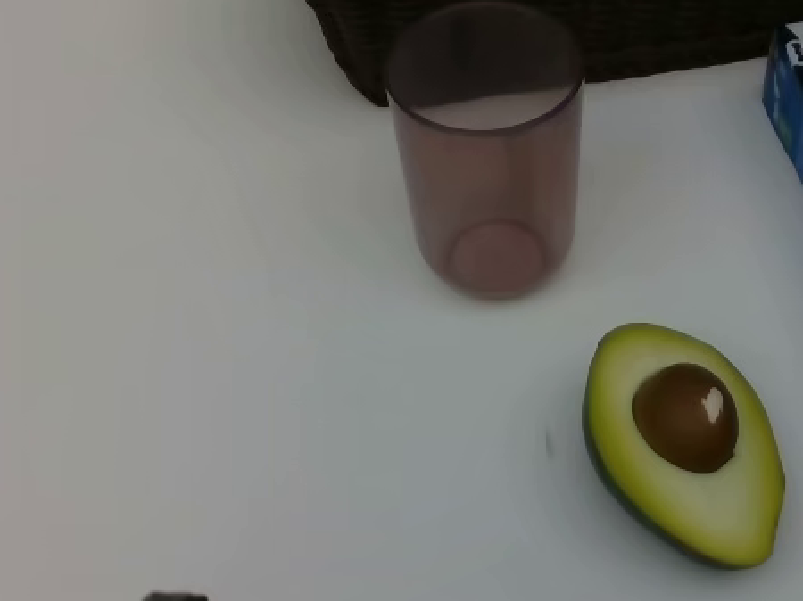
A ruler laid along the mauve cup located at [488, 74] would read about 0.109 m.
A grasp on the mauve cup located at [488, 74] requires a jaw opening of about 0.062 m.
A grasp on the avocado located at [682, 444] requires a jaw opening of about 0.082 m.
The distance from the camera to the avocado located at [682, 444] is 0.347 m.
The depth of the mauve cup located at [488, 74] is 0.392 m.
